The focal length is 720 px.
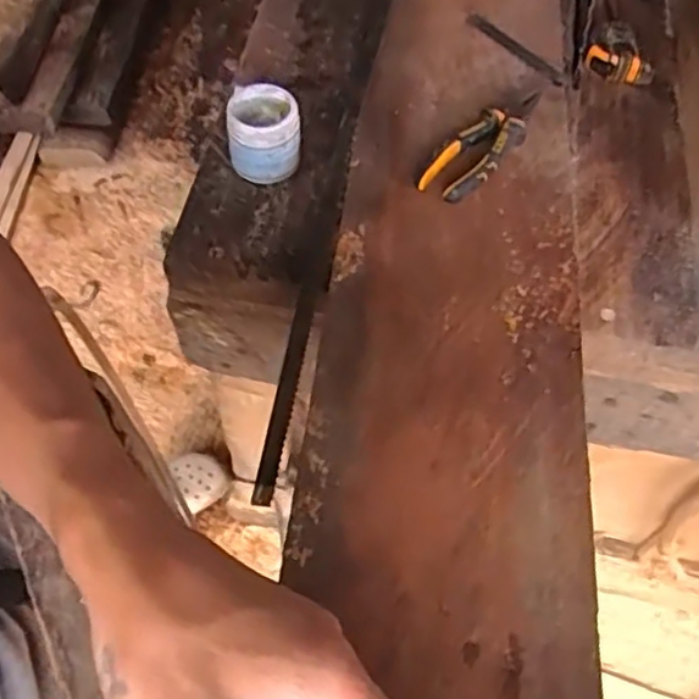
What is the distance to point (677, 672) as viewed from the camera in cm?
127.5

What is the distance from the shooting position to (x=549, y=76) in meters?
0.755

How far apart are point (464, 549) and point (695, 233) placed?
0.445 metres

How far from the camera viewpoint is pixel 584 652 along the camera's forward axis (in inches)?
17.41

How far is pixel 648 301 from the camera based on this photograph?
68.3cm

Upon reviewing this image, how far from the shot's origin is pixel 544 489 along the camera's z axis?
1.644 ft

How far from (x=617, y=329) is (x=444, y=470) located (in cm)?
25.6

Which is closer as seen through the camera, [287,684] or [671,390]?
[287,684]

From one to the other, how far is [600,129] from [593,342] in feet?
0.932

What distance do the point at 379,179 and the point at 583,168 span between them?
0.248m

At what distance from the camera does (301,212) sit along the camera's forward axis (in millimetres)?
739

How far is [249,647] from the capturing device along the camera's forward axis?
0.791 feet

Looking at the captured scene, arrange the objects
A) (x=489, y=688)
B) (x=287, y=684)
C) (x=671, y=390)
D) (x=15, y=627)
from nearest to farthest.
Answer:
(x=287, y=684), (x=489, y=688), (x=15, y=627), (x=671, y=390)

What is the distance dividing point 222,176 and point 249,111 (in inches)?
2.82

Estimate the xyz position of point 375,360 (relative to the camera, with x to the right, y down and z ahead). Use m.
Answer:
(0.020, 0.009, 0.564)

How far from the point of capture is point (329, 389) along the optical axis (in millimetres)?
545

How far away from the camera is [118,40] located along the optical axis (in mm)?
1930

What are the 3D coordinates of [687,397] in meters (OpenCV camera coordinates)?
(0.338, 0.048, 0.724)

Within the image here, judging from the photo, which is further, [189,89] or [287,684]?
[189,89]

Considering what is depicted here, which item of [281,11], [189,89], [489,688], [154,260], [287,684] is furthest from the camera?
[189,89]

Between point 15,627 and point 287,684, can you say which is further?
point 15,627

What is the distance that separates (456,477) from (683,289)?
1.124 feet

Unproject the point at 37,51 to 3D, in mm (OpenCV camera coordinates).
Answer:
(-751, -716, 1739)
